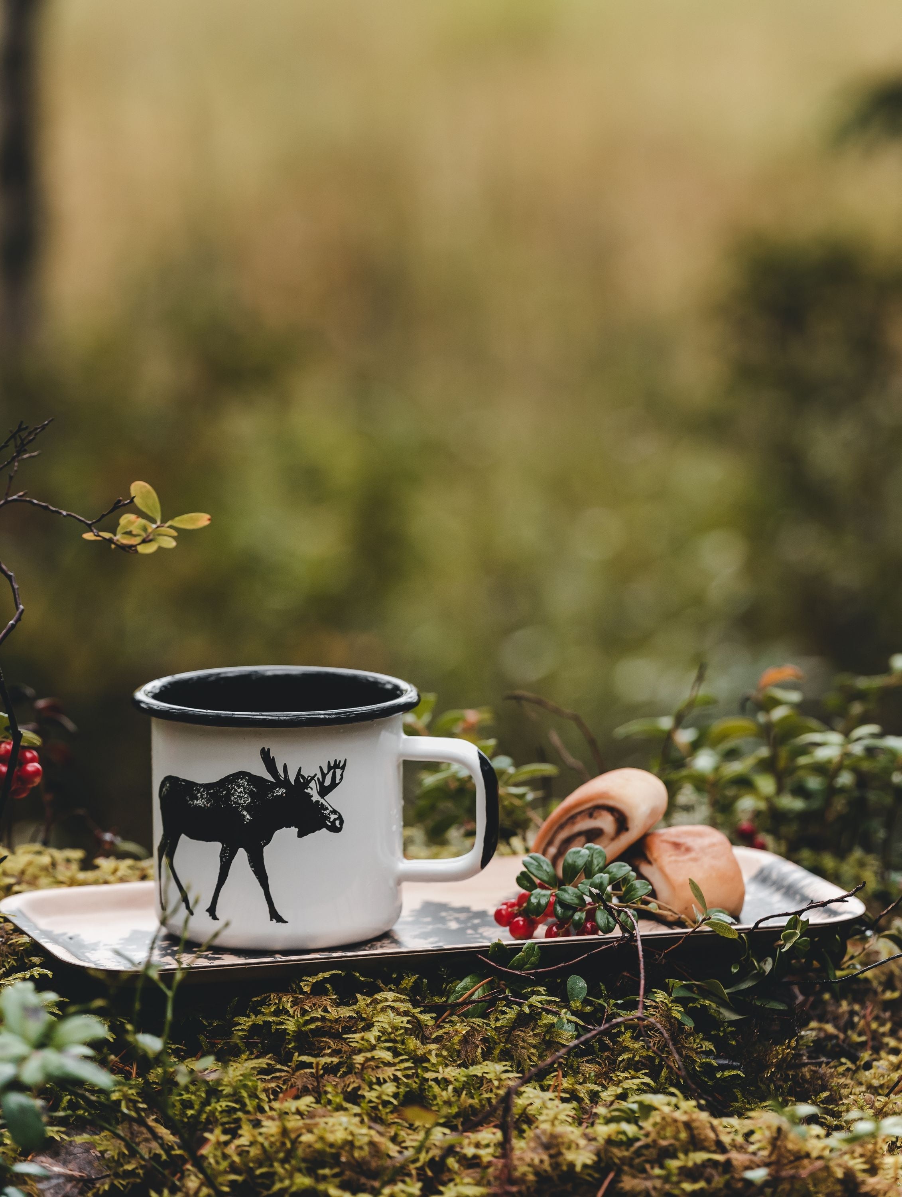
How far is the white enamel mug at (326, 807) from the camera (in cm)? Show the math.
Edges: (151, 807), (498, 807)
Real size ≈ 10.5 cm
Size in the image = 498 − 151 = 347 px
Focal length ≈ 2990 px
Depth = focal length × real size ÷ size in the image = 2990 × 10.5 ÷ 347 = 90.5 cm
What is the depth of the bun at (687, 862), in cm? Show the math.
Edges: (620, 858), (736, 858)
Real size ≈ 3.6 cm
Size in the image = 736 − 620 = 116 px
Depth = focal length × real size ÷ size in the image = 2990 × 3.6 ÷ 116 = 92.8 cm
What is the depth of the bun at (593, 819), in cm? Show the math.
Edges: (551, 863), (657, 777)
Real size ≈ 4.3 cm
Size in the image = √((657 − 551)² + (863 − 777)²) = 136 px
Depth = focal length × real size ÷ size in the image = 2990 × 4.3 ÷ 136 = 94.5 cm
